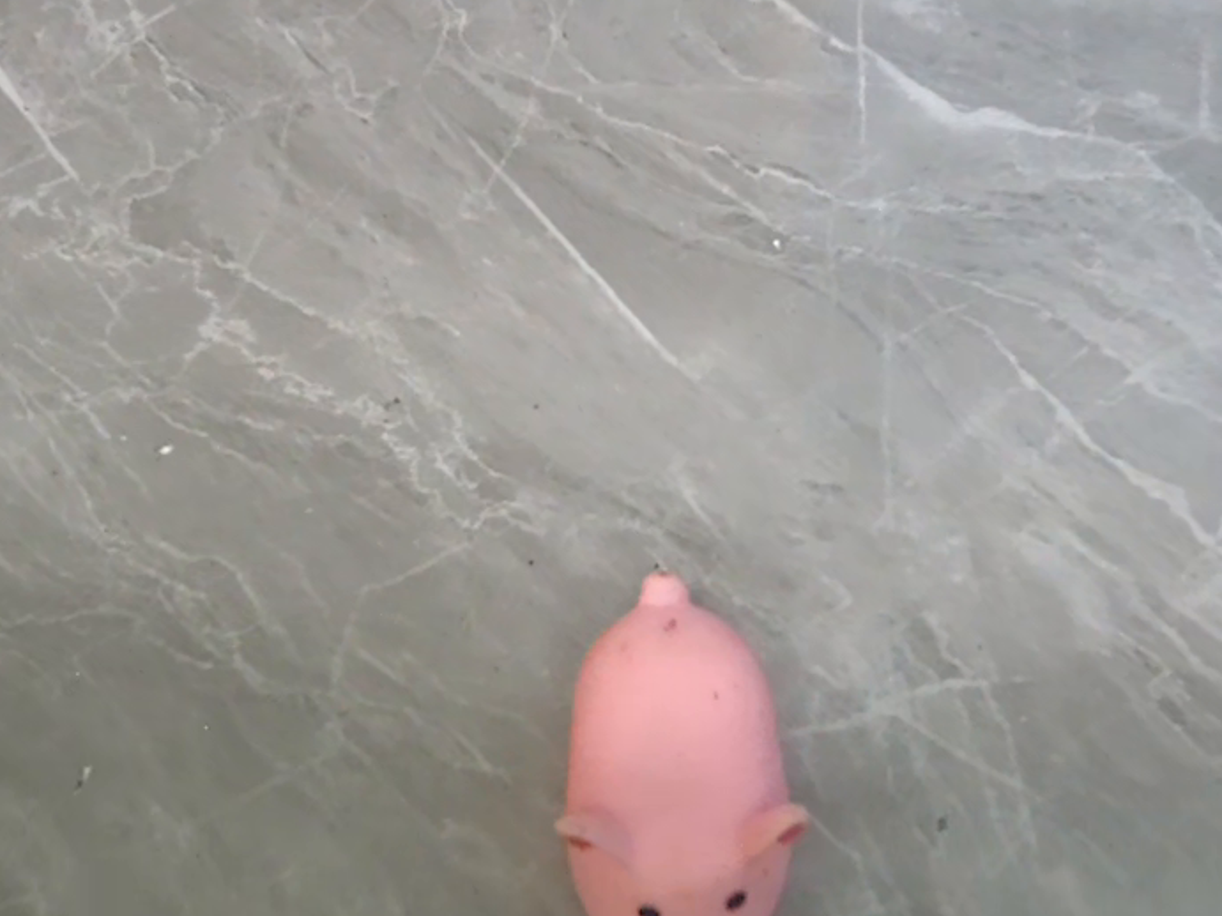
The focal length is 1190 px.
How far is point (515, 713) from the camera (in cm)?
18.5
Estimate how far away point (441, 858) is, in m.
0.176
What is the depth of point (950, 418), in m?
0.207
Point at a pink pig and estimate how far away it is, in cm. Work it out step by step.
Pixel: (681, 826)
Endpoints: (563, 815), (779, 749)
Size in the image = sqrt((779 - 563)^2 + (815 - 749)^2) = 226 px
Actual size: about 3.0 cm
Distance from the camera = focal length * actual size / size in the image = 1190 * 3.0 / 226 = 15.8 cm
